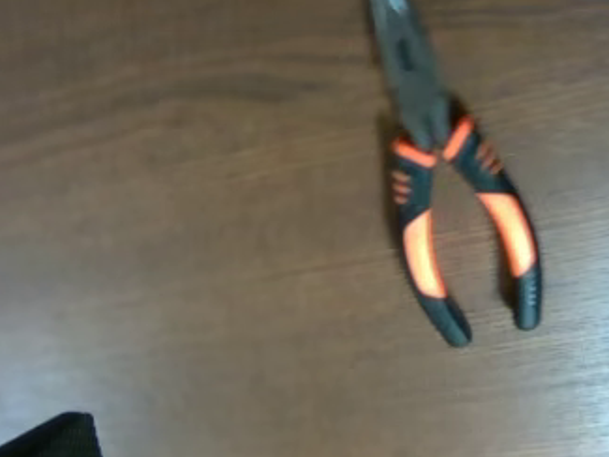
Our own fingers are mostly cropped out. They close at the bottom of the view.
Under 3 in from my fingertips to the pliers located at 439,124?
no
